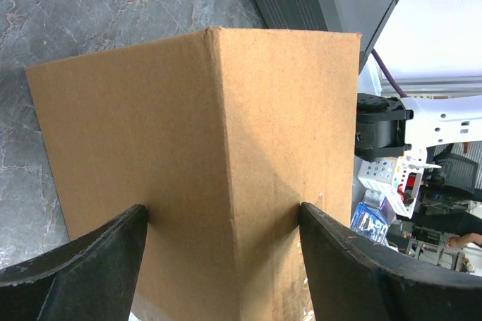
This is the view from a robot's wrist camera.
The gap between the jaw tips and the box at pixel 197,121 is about 0.059 metres.
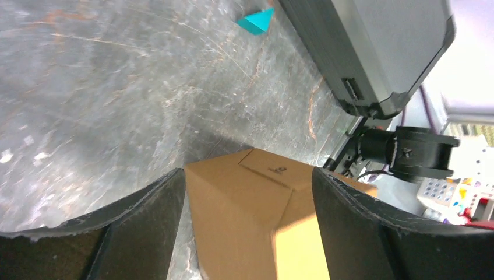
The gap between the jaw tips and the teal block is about 0.238 metres.
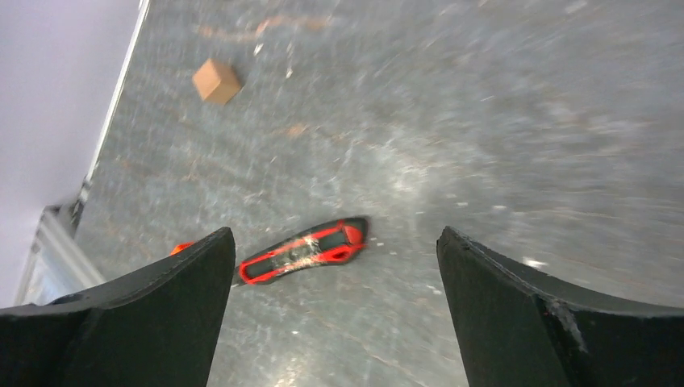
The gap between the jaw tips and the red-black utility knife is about 0.161 metres.
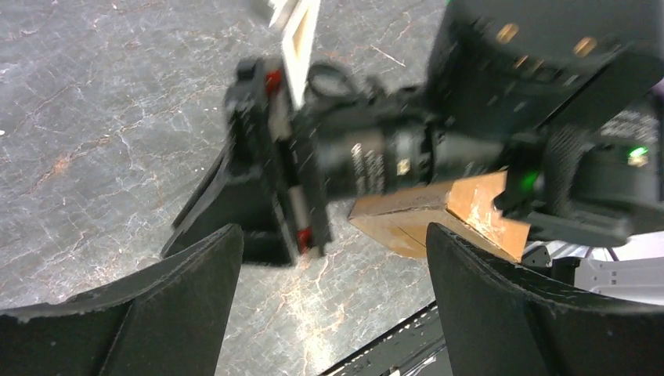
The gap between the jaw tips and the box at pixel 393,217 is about 0.253 metres.
